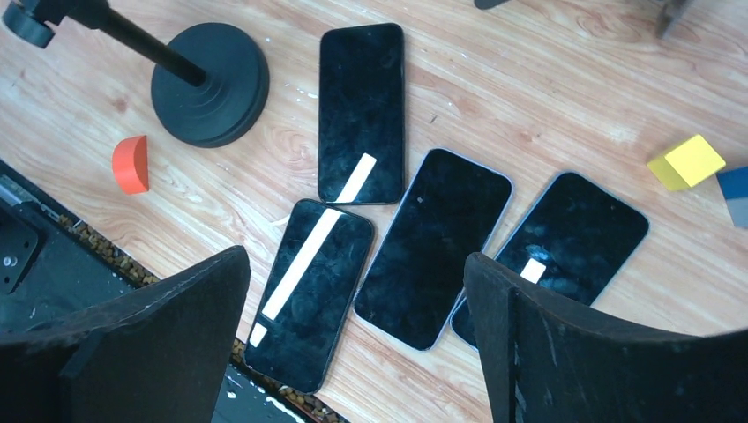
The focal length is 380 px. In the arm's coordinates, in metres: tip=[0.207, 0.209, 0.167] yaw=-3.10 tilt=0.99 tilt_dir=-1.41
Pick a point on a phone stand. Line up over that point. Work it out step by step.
Phone stand: at (211, 75)
Where the gripper would land: (400, 251)
Gap right in the image ≈ -0.160 m
Gap up in the image ≈ 0.152 m
Image right, in the arm's axes = (cos(yaw), sin(yaw)) = (cos(-3.10), sin(-3.10)) = (-0.999, -0.042)
Image up, in the arm's axes = (-sin(yaw), cos(yaw)) = (0.042, -0.999)
Move = gap right · image right + gap up · image up = -0.160 · (-0.999, -0.042) + 0.152 · (0.042, -0.999) = (0.166, -0.145) m
Target = tip + move = (0.207, 0.209) + (0.166, -0.145) = (0.373, 0.064) m
Distance to move = √(0.166² + (-0.145)²) = 0.220 m
Lined up to begin with (within 0.02 m)? 0.220 ≥ 0.02, so no
